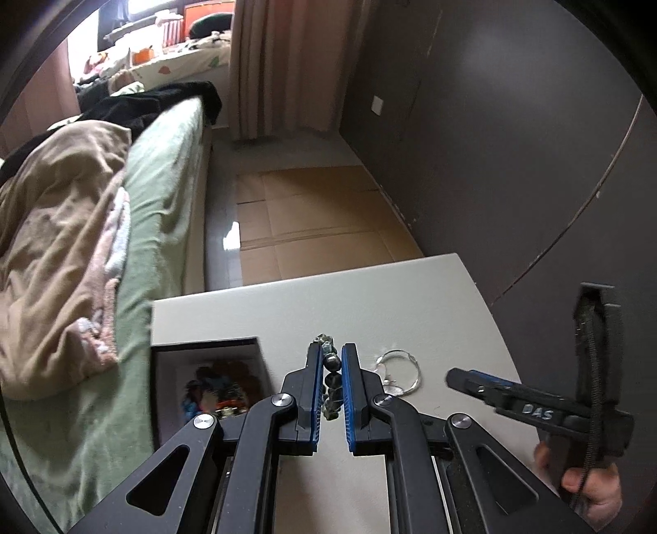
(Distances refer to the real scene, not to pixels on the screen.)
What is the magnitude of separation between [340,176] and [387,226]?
1.280 feet

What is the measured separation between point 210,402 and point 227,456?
0.485 feet

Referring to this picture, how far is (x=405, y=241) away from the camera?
0.991m

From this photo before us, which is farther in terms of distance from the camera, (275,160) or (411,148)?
(275,160)

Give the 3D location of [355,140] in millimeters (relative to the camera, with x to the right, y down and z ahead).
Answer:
(144, -837, 1286)

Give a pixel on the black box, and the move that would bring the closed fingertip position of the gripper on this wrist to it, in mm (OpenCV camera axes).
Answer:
[205, 349], offset (-109, 22, 68)

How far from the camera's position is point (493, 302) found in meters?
0.652

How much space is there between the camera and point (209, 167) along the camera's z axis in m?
1.119

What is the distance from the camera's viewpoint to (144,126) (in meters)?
0.519

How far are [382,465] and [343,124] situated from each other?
65.74 inches

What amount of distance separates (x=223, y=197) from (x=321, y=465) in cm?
109.0

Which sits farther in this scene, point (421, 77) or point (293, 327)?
point (421, 77)

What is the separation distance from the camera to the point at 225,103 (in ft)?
3.433

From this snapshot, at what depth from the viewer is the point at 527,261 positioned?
0.514m

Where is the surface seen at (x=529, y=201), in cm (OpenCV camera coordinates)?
(50.5, -21.3, 46.6)

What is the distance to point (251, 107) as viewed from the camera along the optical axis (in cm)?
105.6

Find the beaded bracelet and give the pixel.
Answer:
(331, 380)

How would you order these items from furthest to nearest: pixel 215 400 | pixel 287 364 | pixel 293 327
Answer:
pixel 293 327 → pixel 287 364 → pixel 215 400

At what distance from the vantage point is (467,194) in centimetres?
67.4
